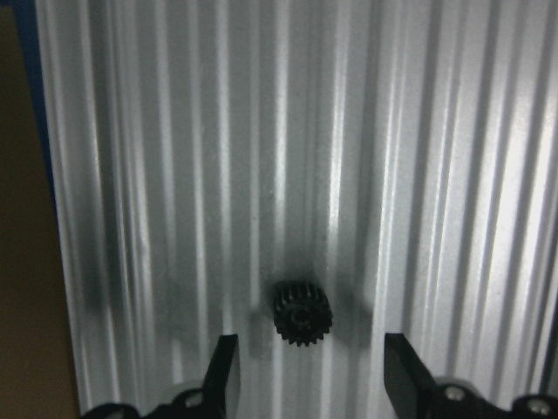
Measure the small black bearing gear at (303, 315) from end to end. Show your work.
Real span ≈ 2.2 cm
Edges: (303, 282), (303, 343)
Span in pixels = 343 - 282 = 61 px
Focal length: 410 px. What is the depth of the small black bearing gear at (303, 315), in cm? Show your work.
Distance = focal length × real span / span in pixels = 410 × 2.2 / 61 = 14.8 cm
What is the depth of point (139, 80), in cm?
13.7
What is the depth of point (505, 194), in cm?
15.0
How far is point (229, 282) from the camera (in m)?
0.154
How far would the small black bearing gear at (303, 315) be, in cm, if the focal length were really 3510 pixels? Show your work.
Distance = focal length × real span / span in pixels = 3510 × 2.2 / 61 = 126.6 cm
